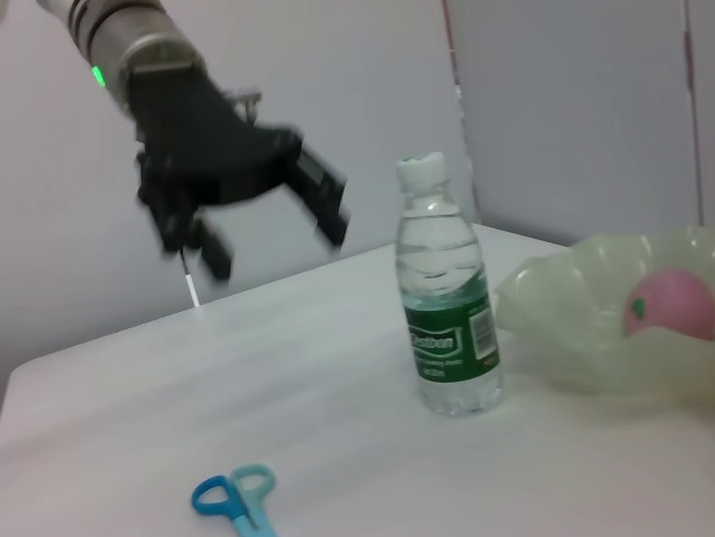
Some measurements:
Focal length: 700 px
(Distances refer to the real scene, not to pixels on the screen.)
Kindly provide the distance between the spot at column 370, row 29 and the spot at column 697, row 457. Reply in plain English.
distance from the spot at column 370, row 29 to the spot at column 697, row 457 is roughly 0.660 m
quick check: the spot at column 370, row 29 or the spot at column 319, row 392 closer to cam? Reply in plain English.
Checking the spot at column 370, row 29 against the spot at column 319, row 392, the one with less depth is the spot at column 319, row 392.
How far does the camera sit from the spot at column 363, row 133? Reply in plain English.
The distance from the camera to the spot at column 363, row 133 comes out to 0.911 m.
